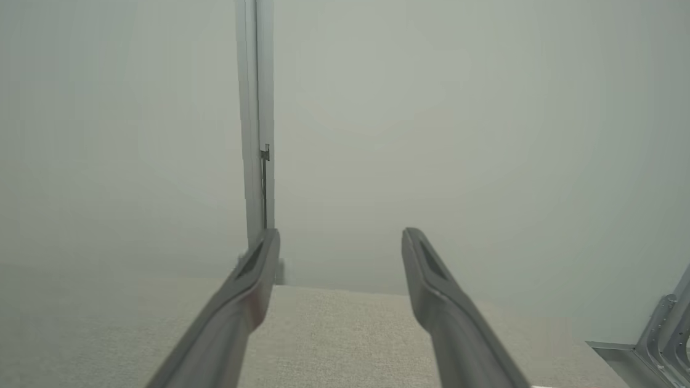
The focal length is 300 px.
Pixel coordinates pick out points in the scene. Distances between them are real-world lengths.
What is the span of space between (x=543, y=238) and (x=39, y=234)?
47.70 inches

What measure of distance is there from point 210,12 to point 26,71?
42.3 cm

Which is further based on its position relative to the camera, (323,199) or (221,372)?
(323,199)

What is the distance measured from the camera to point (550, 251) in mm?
681

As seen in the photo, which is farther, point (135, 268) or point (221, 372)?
point (135, 268)

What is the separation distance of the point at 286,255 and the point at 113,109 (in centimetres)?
48.2

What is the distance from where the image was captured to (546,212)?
2.143 ft

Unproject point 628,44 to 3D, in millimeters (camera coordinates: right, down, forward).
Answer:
(506, -267, 547)

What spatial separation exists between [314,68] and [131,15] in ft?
1.18

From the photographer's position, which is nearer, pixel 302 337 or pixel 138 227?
pixel 302 337

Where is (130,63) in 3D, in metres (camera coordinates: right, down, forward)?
(-0.423, -0.259, 0.590)

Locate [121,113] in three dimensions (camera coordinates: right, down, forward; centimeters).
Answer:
(-46.6, -17.0, 62.0)

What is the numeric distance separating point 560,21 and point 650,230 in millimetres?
493

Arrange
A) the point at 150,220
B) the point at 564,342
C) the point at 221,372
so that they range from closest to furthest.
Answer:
the point at 221,372 < the point at 564,342 < the point at 150,220

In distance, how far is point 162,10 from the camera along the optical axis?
22.05 inches

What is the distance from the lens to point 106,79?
60.1 centimetres

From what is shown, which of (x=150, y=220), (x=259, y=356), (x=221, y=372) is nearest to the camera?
(x=221, y=372)

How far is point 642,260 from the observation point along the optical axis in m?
0.68

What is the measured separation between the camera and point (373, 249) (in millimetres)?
699

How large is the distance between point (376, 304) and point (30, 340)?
0.36 m

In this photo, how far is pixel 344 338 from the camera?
0.31 meters

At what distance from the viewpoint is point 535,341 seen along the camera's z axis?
0.34 metres

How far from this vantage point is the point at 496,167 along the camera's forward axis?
2.057ft
